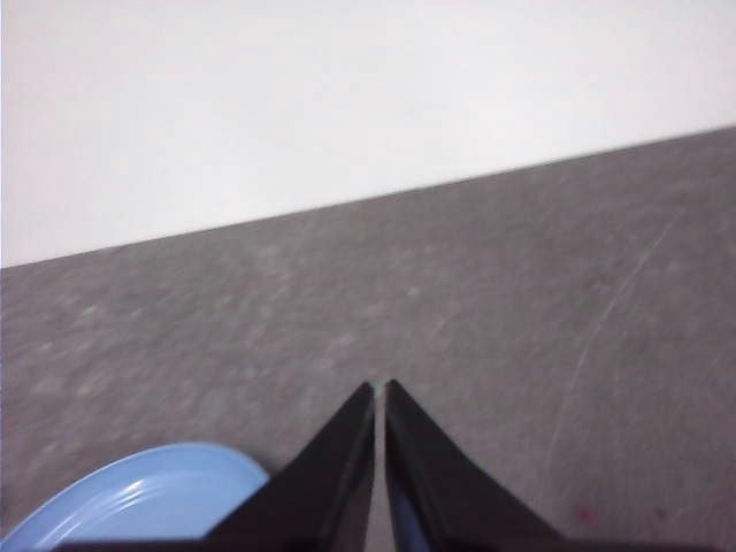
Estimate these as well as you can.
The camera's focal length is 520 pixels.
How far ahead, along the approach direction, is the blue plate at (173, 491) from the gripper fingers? About 6.7 inches.
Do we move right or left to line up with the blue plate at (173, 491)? Left.
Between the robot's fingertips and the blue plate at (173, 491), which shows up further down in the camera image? The blue plate at (173, 491).
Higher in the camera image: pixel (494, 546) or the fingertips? The fingertips.
